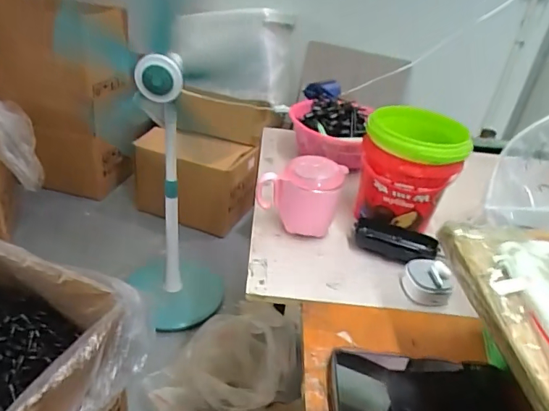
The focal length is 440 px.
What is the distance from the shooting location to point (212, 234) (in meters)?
1.73

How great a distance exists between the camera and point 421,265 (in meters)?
0.53

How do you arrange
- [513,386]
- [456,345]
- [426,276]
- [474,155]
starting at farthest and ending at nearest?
1. [474,155]
2. [426,276]
3. [456,345]
4. [513,386]

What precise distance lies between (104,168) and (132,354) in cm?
122.2

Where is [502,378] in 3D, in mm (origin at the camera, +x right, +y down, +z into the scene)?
(216, 165, 415)

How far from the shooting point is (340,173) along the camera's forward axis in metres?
0.56

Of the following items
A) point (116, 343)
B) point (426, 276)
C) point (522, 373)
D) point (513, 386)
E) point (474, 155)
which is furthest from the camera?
point (474, 155)

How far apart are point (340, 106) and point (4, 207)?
1.27m

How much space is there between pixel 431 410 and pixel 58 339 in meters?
0.80

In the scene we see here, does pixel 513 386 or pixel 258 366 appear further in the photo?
pixel 258 366

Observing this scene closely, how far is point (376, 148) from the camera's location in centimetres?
55.9

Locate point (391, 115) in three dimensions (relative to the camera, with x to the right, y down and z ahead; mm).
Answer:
(163, -126, 609)

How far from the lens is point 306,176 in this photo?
55.4cm

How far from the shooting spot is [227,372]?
1.16 metres

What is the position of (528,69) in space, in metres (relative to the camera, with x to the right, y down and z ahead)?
(0.943, -0.504, 1.622)

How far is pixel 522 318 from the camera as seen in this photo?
30.9cm

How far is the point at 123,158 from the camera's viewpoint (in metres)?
1.77

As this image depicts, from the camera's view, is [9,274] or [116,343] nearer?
[116,343]

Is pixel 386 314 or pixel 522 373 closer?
pixel 522 373

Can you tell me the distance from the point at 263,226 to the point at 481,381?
0.31 metres

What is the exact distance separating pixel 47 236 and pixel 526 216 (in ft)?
5.30

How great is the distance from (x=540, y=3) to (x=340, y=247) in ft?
4.57

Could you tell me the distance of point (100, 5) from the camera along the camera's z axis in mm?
1757
